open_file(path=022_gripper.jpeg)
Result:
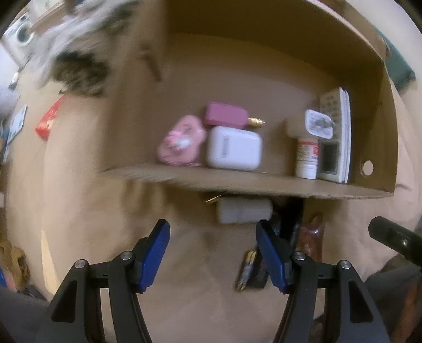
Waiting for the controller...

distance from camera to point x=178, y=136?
155 mm
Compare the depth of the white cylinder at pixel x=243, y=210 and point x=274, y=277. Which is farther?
The white cylinder at pixel x=243, y=210
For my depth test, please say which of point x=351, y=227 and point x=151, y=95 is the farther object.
Point x=351, y=227
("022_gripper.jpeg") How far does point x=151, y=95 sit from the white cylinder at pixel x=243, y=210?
138 mm
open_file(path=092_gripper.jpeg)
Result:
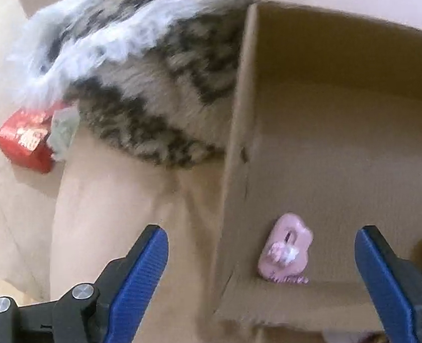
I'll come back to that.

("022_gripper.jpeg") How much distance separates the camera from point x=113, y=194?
150 mm
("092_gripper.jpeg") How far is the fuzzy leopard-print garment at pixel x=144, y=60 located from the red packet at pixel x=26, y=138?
729 mm
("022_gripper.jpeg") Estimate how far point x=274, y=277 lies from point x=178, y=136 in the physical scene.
136 mm
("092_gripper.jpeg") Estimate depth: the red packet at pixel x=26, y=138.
789 mm
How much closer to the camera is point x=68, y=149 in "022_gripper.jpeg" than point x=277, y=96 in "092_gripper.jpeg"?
103 mm
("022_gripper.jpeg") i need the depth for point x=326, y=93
172 mm
